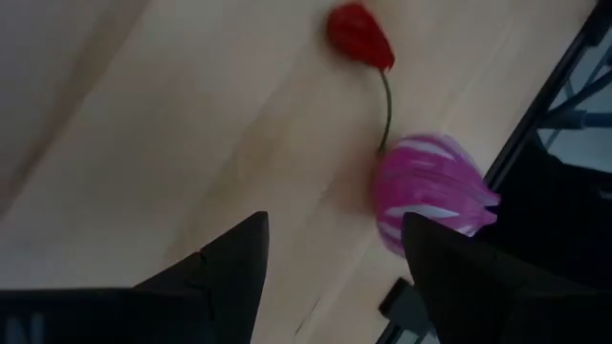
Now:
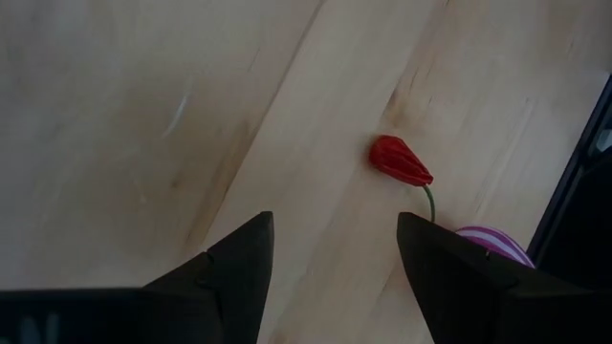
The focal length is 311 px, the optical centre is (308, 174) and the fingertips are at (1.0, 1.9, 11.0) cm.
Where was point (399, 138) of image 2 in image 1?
[366, 8]
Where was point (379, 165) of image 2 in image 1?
[336, 41]
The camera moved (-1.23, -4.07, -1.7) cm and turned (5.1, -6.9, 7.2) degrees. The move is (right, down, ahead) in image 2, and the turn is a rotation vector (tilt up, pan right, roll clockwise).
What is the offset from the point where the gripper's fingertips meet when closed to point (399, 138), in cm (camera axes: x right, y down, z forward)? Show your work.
Same point in image 1: (366, 8)
Lens distortion: small
With the camera's turn undone = (366, 8) rotated by (-5.1, 6.9, -7.2) degrees = (383, 30)
Shift in y = 30 − 138 = -108 px
Pixels from centre = 30 − 174 = -144 px
Depth = (focal length × move down − pixels from centre × move ahead) ÷ shift = (311 × (-4.07) − (-144) × (-1.7)) ÷ (-108) = (-1265.77 − 244.8) ÷ (-108) = -1510.57 ÷ (-108) = 14.0 cm
Right of the camera = (x − centre x) × depth ÷ focal length = (399 − 308) × 14.0 ÷ 311 = 4.1 cm
Down from the camera = (y − centre y) × depth ÷ focal length = (138 − 174) × 14.0 ÷ 311 = -1.6 cm
From the fingertips = (right, down, depth) − fingertips = (4.1, -1.6, 14.0) − (1.0, 1.9, 11.0) = (3.1, -3.5, 3.0) cm
Would closing now pinch that exact spot? no
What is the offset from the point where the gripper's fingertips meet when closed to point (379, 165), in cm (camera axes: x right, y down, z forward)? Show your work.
Same point in image 1: (336, 41)
Lens distortion: small
With the camera's turn undone = (336, 41) rotated by (-5.1, 6.9, -7.2) degrees = (358, 66)
Shift in y = 66 − 165 = -99 px
Pixels from centre = 66 − 174 = -108 px
Depth = (focal length × move down − pixels from centre × move ahead) ÷ shift = (311 × (-4.07) − (-108) × (-1.7)) ÷ (-99) = (-1265.77 − 183.6) ÷ (-99) = -1449.37 ÷ (-99) = 14.6 cm
Right of the camera = (x − centre x) × depth ÷ focal length = (379 − 308) × 14.6 ÷ 311 = 3.3 cm
Down from the camera = (y − centre y) × depth ÷ focal length = (165 − 174) × 14.6 ÷ 311 = -0.4 cm
From the fingertips = (right, down, depth) − fingertips = (3.3, -0.4, 14.6) − (1.0, 1.9, 11.0) = (2.3, -2.3, 3.6) cm
Would closing now pinch that exact spot? no
